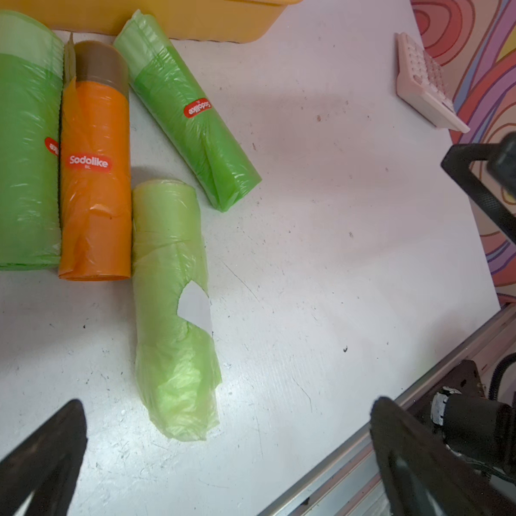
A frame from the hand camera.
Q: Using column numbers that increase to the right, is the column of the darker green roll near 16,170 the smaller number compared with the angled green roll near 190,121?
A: Yes
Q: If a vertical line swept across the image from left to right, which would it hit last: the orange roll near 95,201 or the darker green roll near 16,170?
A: The orange roll
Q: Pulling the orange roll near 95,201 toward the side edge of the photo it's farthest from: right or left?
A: Right
